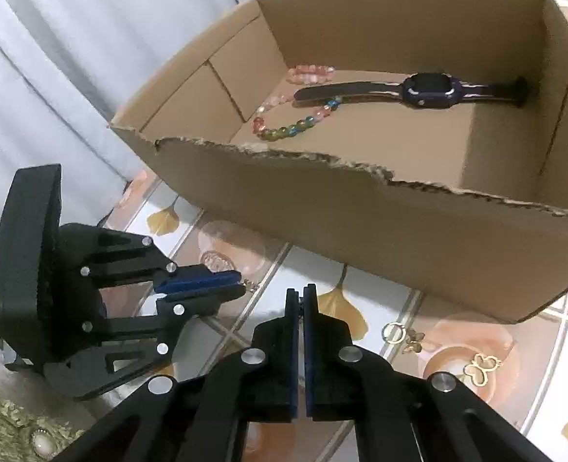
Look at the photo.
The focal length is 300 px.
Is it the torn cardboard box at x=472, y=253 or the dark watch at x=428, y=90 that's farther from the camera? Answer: The dark watch
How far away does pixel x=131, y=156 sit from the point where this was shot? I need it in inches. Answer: Approximately 49.0 in
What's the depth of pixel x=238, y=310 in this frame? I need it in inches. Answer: Approximately 8.1 in
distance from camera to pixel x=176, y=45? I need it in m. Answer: Approximately 1.184 m
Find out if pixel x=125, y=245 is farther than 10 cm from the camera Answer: Yes
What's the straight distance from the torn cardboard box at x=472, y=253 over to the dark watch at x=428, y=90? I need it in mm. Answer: Approximately 189 mm
